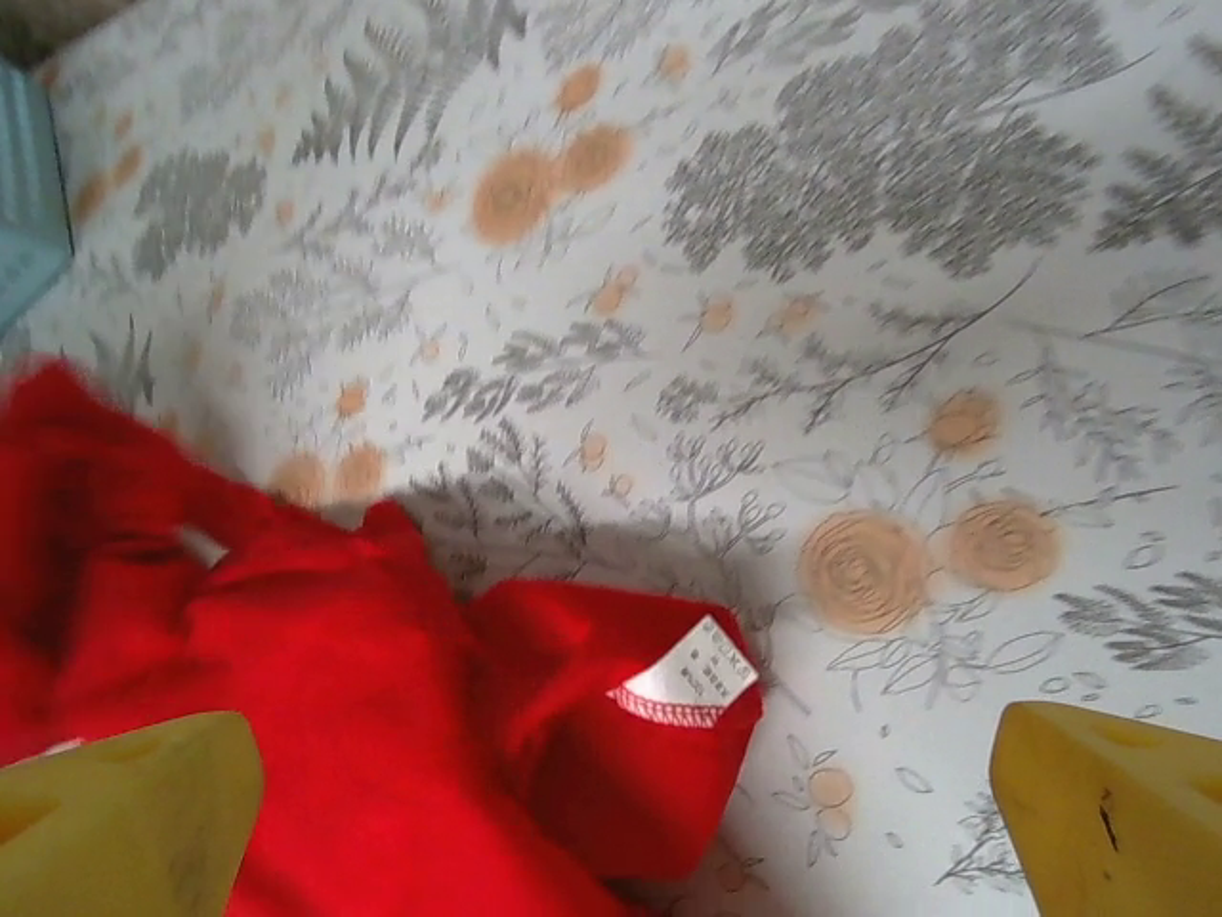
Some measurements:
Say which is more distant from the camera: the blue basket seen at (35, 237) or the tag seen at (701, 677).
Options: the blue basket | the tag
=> the blue basket
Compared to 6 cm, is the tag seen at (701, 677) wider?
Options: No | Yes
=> No
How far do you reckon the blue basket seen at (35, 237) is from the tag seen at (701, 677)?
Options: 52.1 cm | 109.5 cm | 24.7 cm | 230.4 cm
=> 52.1 cm
